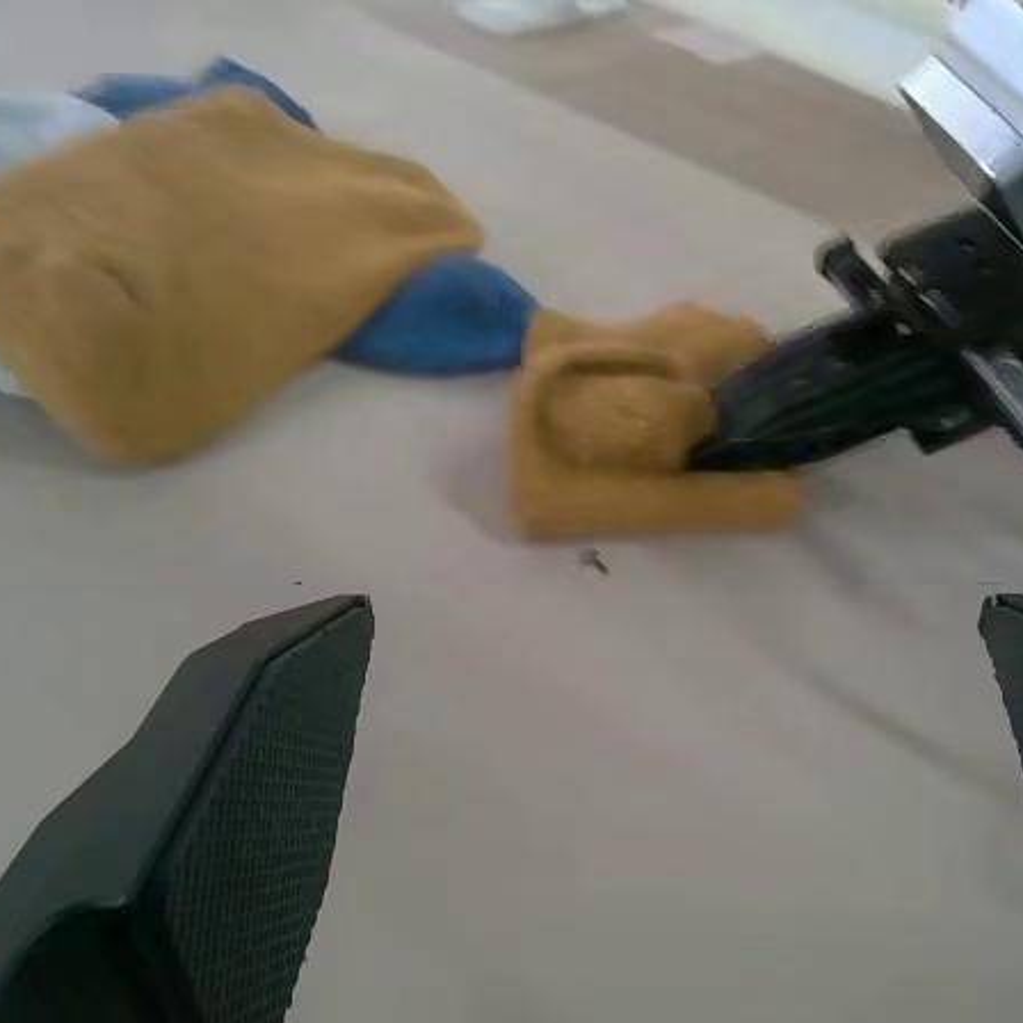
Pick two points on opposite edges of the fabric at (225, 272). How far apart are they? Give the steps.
Actual size ≈ 7.9 cm
Endpoints: (119, 128), (298, 370)
Size in the image = √((298 − 119)² + (370 − 128)²) = 301 px
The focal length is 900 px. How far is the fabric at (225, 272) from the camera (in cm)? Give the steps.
Depth = focal length × actual size / size in the image = 900 × 7.9 / 301 = 23.6 cm
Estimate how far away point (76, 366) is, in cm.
19.6
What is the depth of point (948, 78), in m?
0.18
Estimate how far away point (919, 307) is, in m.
0.22
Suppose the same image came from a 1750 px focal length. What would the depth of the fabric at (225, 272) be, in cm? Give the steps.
Depth = focal length × actual size / size in the image = 1750 × 7.9 / 301 = 45.9 cm
